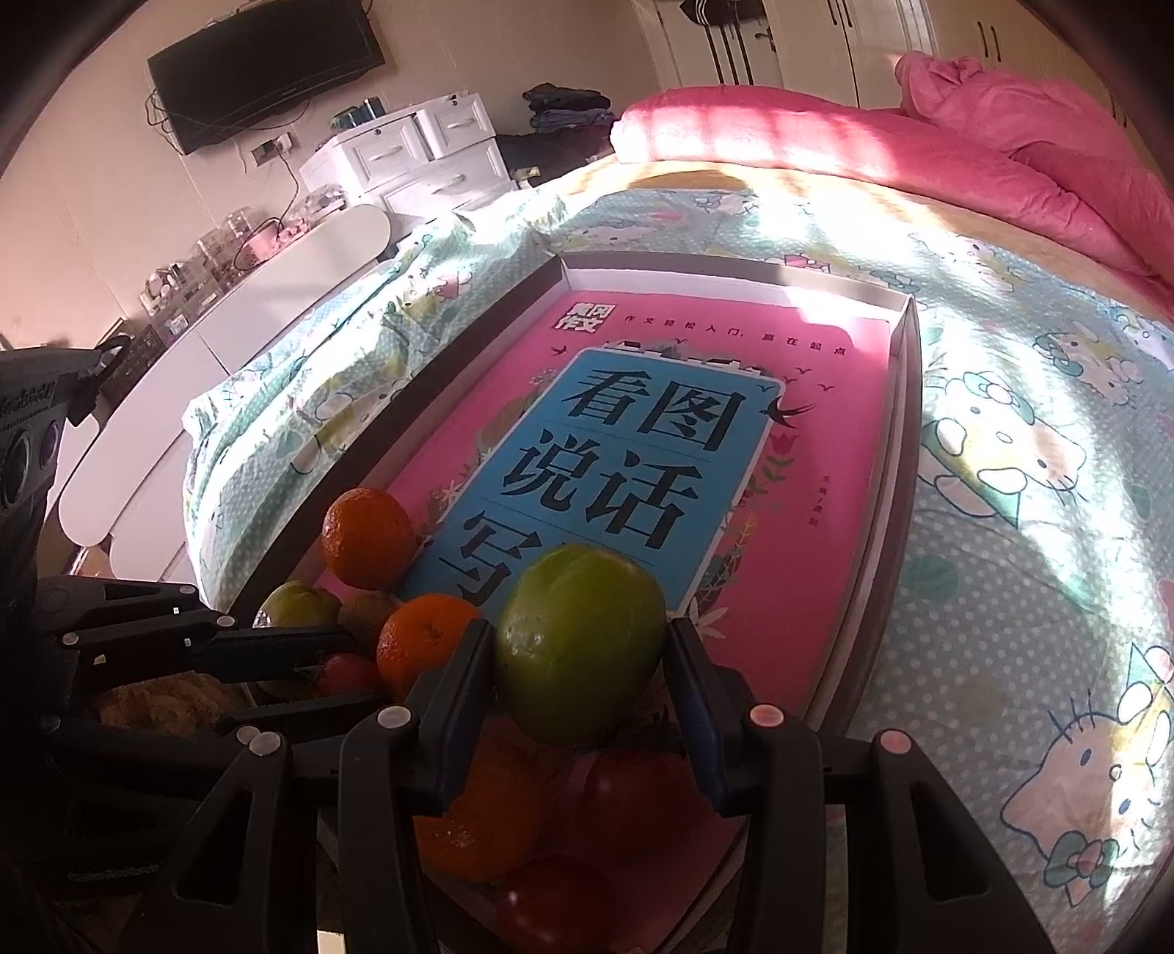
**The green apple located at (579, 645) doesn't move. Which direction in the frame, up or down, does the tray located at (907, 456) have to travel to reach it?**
down

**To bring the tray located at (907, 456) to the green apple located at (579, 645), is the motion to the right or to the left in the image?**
left

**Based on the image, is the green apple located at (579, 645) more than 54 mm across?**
no

